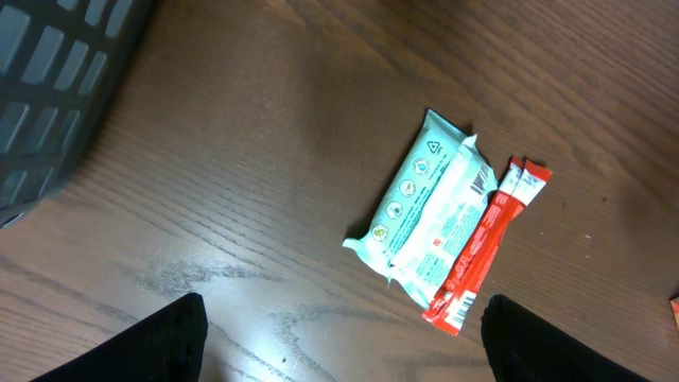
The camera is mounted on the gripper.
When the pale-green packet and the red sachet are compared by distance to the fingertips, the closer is the pale-green packet.
